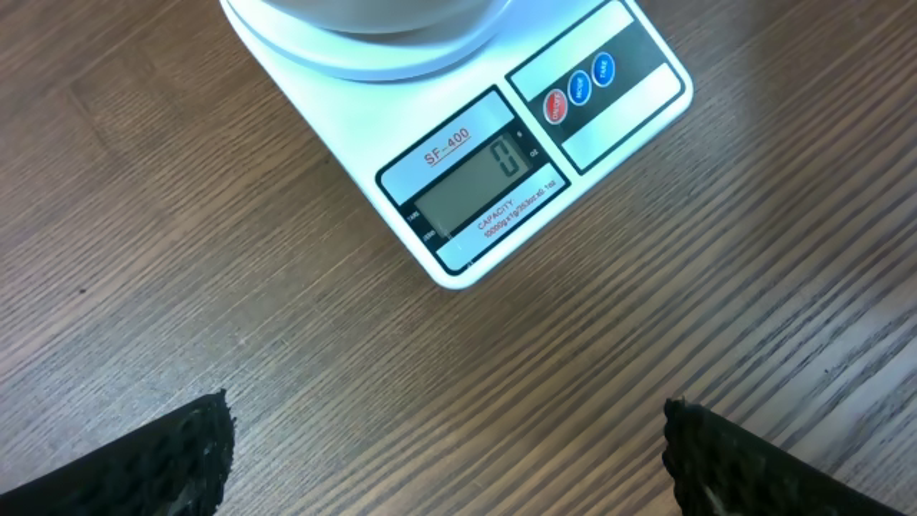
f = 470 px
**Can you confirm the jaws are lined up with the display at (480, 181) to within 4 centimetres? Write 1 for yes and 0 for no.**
1

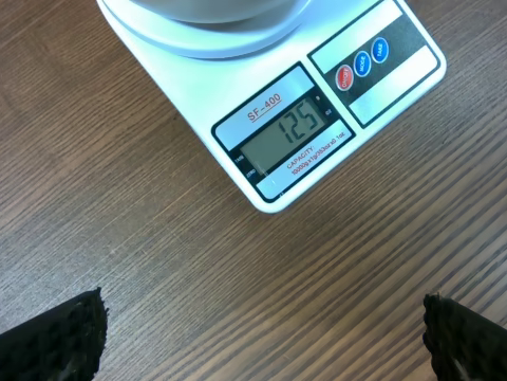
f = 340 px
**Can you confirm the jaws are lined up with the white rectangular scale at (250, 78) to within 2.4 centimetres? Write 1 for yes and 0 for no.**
0

